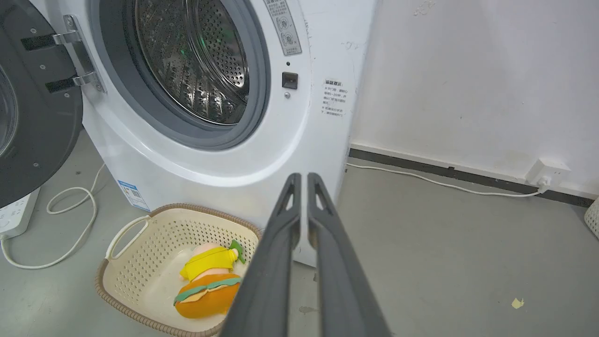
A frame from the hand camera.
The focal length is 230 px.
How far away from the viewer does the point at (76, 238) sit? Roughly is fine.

65 centimeters.

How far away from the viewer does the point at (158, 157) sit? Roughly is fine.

53 centimeters.

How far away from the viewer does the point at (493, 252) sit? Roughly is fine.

66 centimeters.

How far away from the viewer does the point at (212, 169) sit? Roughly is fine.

50 centimeters.

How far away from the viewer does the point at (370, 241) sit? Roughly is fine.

68 centimeters.

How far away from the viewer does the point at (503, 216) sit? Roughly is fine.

76 centimeters.

